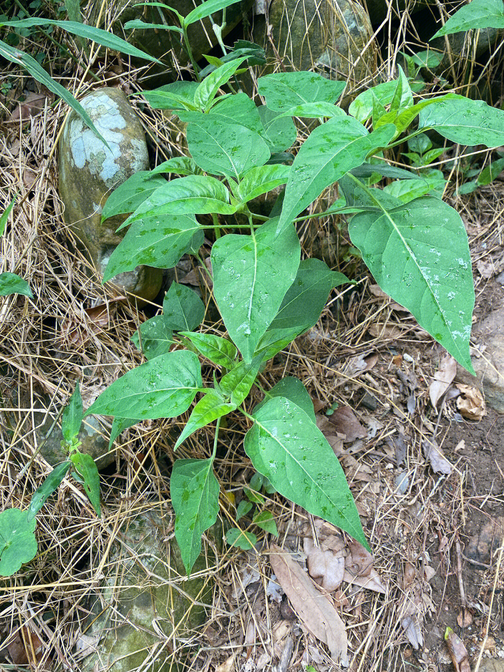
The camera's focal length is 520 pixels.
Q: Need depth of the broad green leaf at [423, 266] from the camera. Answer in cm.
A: Roughly 37.6cm.
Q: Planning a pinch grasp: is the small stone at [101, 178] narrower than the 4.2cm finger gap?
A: no
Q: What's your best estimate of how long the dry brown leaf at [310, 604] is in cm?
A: 14.3cm, roughly.
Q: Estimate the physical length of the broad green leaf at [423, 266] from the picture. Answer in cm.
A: Probably 13.1cm.
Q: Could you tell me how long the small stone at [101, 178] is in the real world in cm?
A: Maybe 20.9cm.
